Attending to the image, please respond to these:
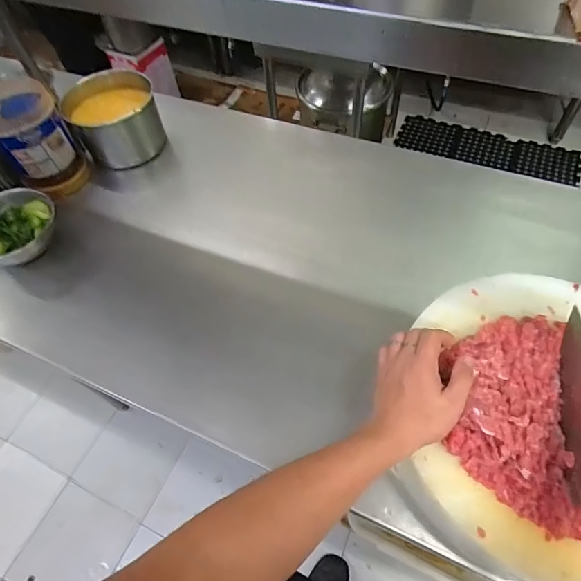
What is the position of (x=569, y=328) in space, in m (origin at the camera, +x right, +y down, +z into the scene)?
(0.331, 0.046, 0.478)

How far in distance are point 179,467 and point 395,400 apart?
125.3 cm

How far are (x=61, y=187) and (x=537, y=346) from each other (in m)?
0.92

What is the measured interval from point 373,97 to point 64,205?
4.819 feet

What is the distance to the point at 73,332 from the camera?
3.228ft

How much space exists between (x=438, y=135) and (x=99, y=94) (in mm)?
1956

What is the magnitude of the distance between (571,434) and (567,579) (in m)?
0.14

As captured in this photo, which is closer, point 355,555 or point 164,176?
point 164,176

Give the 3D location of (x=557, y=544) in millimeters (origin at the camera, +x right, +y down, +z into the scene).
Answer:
(265, 252, 400)

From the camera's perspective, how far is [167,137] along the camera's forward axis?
0.97m

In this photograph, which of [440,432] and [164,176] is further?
[164,176]

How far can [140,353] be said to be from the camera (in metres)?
1.09

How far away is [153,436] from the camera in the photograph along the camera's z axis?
1.48 meters

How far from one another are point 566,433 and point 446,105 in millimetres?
2408

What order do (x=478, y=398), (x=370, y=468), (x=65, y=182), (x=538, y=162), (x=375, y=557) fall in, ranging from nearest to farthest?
(x=370, y=468) < (x=478, y=398) < (x=65, y=182) < (x=375, y=557) < (x=538, y=162)

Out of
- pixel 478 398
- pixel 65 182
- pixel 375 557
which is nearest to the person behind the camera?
pixel 478 398

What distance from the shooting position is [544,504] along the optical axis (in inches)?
16.19

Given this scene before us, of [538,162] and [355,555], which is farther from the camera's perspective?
[538,162]

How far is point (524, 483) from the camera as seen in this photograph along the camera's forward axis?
0.41 m

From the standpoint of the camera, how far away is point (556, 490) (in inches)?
16.27

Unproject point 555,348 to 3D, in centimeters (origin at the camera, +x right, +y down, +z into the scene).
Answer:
(32.2, 7.0, 49.0)

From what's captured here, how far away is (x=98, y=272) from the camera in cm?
90.9

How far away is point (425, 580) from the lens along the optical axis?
116.6 centimetres
